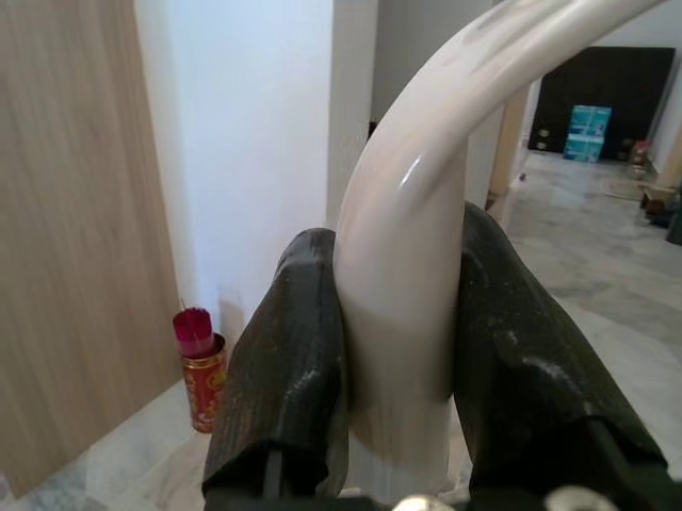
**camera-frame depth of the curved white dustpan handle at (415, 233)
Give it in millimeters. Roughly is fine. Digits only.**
59

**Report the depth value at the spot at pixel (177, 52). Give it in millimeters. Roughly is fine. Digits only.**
793

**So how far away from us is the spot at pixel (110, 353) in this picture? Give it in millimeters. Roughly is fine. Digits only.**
944

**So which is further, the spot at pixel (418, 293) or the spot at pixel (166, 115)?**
spot at pixel (166, 115)

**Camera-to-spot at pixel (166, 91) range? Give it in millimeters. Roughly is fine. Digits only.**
838

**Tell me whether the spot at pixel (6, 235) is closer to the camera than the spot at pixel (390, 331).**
no

